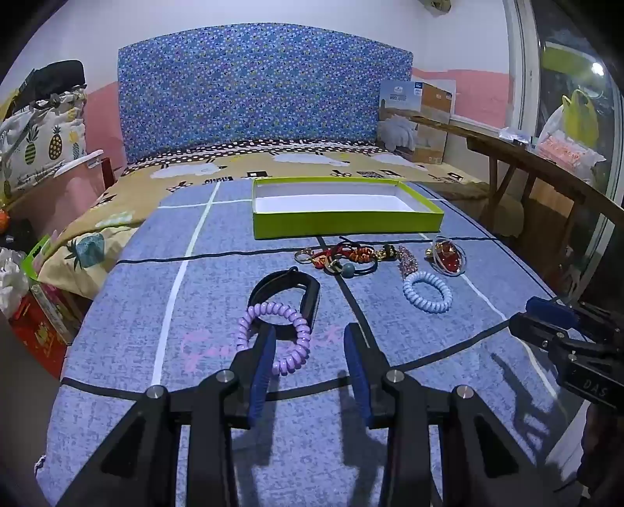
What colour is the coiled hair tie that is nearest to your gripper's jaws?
The coiled hair tie nearest the jaws is purple.
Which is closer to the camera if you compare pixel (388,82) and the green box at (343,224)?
Of pixel (388,82) and the green box at (343,224), the camera is closer to the green box at (343,224).
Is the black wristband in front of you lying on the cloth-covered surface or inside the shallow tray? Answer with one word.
Surface
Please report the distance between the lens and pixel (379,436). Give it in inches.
The distance from the camera to pixel (379,436) comes out to 4.3 inches.
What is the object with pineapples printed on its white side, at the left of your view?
It is a bag with a pineapple print.
